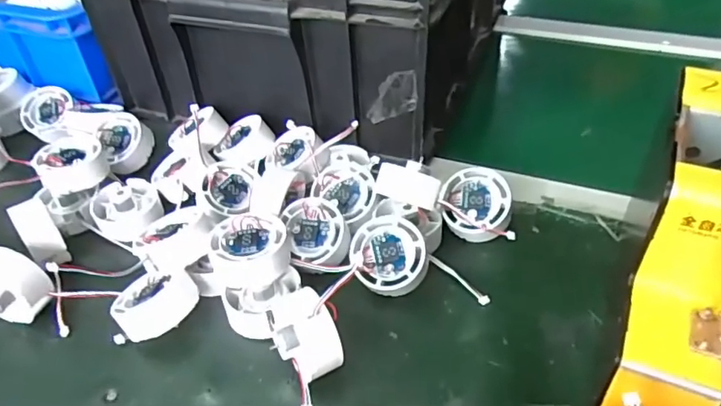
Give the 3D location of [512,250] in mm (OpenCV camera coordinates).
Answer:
(118, 37, 430)

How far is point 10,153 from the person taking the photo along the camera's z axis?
0.579 meters

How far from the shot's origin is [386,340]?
0.379m

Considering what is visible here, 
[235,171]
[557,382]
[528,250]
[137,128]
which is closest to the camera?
[557,382]

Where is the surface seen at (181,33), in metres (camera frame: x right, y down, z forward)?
(-0.160, -0.152, 0.498)

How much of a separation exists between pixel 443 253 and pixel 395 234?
5.1cm

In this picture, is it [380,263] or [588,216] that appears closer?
[380,263]

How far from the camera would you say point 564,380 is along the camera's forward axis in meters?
0.347

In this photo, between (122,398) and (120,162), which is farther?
(120,162)

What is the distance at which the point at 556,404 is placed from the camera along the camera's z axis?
336 millimetres

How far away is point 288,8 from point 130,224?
0.714ft

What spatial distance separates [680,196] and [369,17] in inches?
10.22

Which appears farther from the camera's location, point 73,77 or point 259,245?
point 73,77

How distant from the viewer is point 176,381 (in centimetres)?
36.0

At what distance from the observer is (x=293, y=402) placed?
34.9cm

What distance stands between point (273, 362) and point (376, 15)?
0.265 meters

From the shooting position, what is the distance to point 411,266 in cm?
39.3

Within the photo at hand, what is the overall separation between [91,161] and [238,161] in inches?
4.86

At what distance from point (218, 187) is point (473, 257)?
0.700 feet

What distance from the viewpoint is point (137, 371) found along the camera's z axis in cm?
36.8

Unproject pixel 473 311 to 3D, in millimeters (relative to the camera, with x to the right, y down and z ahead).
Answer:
(79, 76, 387)

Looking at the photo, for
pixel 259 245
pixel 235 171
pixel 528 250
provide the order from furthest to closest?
pixel 235 171, pixel 528 250, pixel 259 245

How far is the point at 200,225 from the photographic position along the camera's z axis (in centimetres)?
39.0
